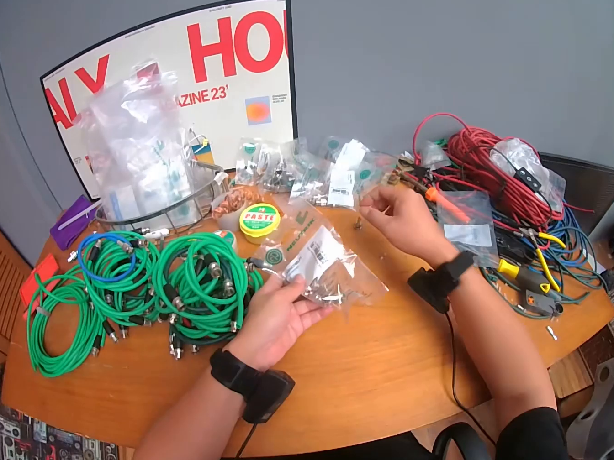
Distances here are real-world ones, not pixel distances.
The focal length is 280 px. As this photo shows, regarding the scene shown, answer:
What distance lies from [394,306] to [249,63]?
52.1 cm

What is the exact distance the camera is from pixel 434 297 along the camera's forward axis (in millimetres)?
340

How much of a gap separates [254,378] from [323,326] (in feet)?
0.471

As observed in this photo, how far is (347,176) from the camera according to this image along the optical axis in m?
0.580

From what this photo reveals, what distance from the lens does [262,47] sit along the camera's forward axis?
18.02 inches

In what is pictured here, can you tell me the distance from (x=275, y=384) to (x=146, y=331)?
244 millimetres

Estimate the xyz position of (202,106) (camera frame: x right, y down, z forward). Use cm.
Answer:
(-22.4, -26.6, 52.8)

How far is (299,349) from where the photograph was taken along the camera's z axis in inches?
14.33

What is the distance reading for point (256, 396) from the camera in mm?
265

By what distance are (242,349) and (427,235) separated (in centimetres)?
26.3

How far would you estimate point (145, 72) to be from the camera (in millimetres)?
419

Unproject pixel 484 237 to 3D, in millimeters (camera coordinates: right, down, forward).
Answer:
(334, 9, 451)

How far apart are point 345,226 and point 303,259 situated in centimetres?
15.5

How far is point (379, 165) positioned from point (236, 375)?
0.508m

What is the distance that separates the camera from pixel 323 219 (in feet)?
1.233

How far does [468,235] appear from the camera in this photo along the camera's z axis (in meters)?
0.466

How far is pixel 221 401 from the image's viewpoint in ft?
0.826

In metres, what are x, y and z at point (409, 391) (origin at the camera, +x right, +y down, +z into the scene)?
(0.135, 0.213, 0.307)

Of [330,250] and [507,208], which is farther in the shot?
[507,208]
